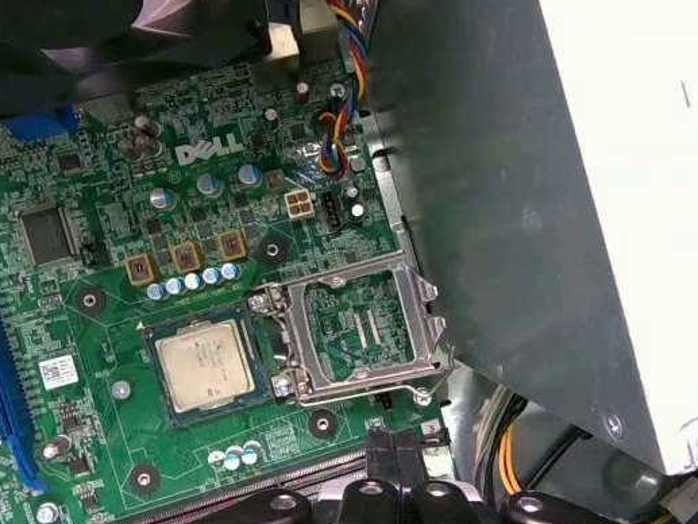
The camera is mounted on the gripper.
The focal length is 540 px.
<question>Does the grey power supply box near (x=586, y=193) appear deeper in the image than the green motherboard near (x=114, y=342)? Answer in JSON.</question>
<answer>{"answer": false}</answer>
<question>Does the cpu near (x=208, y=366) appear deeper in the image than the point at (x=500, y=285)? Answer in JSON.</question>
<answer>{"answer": true}</answer>
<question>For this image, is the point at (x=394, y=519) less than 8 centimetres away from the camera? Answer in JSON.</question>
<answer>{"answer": false}</answer>
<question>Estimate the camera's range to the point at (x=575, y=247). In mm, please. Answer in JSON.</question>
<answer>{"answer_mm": 95}</answer>
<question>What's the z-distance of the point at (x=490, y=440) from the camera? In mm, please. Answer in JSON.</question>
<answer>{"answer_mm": 212}</answer>
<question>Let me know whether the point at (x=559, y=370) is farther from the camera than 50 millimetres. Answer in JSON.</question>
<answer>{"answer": true}</answer>
